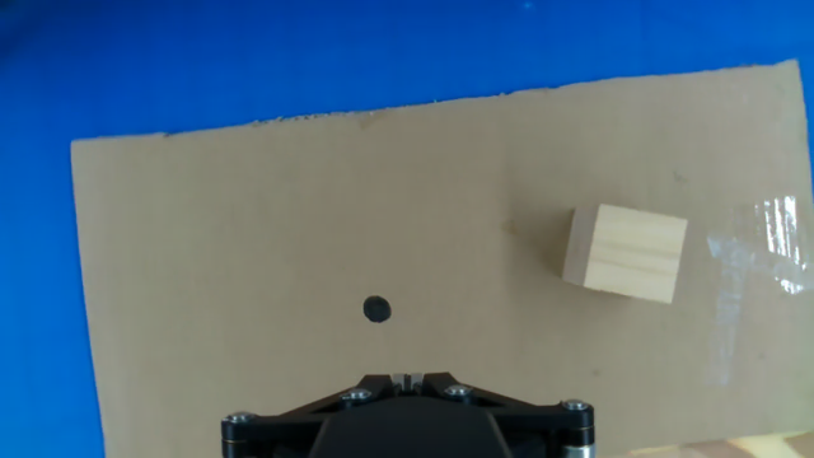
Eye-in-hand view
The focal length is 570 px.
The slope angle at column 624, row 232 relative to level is 1 deg.
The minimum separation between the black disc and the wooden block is 134 mm.
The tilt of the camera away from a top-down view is 1 deg.
